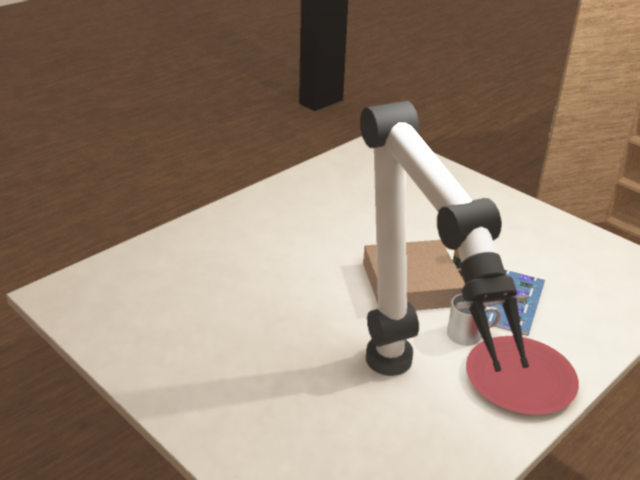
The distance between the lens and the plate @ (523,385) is one hundred fifty-eight centimetres.
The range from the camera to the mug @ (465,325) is one hundred sixty-five centimetres.
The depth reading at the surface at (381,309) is one hundred fifty-five centimetres.
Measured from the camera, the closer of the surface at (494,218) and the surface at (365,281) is the surface at (494,218).
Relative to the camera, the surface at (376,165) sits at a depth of one hundred forty-three centimetres.
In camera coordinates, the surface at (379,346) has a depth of one hundred fifty-six centimetres.
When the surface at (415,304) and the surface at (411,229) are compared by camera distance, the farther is the surface at (411,229).
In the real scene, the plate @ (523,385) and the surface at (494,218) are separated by forty-six centimetres, point to point.
